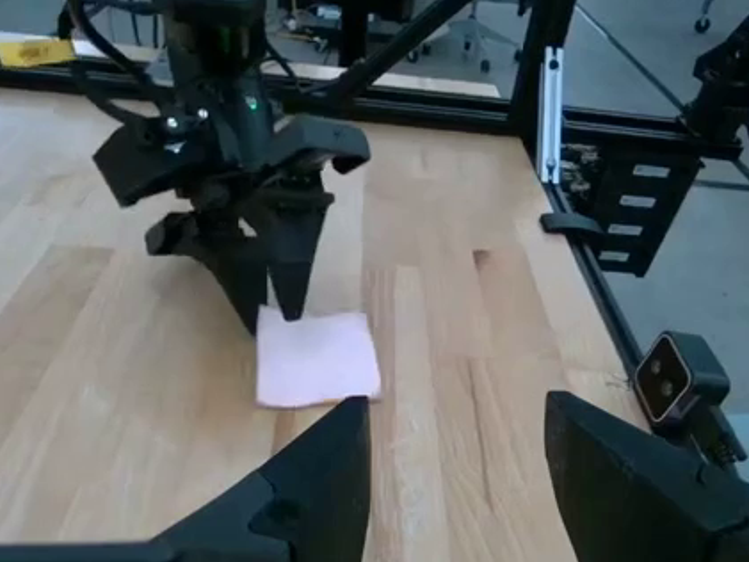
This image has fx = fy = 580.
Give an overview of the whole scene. A black robot arm reaches down to a thin, pale pink square lying on a light wooden table. Two dark gripper fingers are visible at the bottom of the view, and a small camera-like device sits at the right edge of the table. Behind the table's black frame is a grey floor with some wheeled furniture.
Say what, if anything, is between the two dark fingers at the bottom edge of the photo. Nothing is held between them; only the bare tabletop shows in the gap.
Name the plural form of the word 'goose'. The plural of 'goose' is 'geese'.
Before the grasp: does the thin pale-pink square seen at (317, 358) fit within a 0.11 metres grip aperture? yes
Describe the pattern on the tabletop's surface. The tabletop is made of light wooden planks with visible grain, in slightly different shades of tan.
